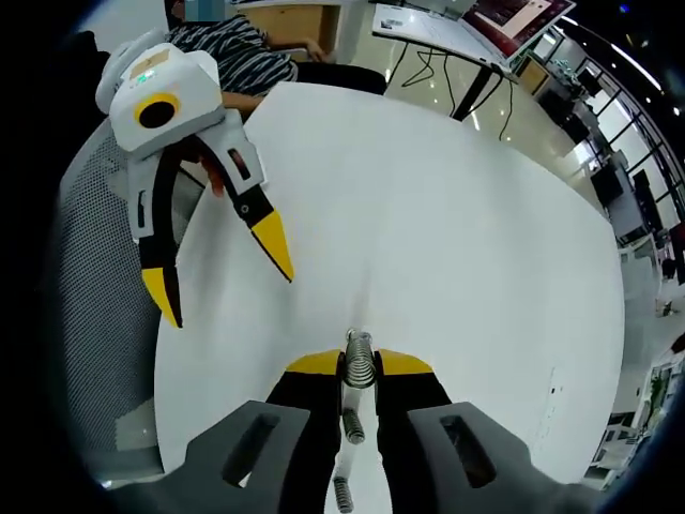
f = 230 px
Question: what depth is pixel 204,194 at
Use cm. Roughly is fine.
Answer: 24 centimetres or so.

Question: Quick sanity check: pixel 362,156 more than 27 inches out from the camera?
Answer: no

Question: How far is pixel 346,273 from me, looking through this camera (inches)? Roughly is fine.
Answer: The depth is 9 inches.

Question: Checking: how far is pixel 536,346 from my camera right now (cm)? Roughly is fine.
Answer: I'd say 24 centimetres.

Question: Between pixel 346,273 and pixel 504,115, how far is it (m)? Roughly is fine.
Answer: Roughly 3.00 metres in a straight line.

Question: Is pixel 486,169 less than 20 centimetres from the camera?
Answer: no

